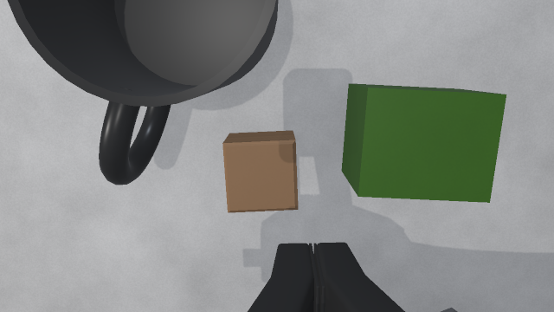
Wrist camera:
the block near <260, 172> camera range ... 0.187 m
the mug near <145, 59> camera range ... 0.204 m
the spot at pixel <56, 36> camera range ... 0.136 m
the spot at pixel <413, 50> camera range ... 0.208 m
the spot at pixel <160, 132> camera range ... 0.190 m
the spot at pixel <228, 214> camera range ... 0.224 m
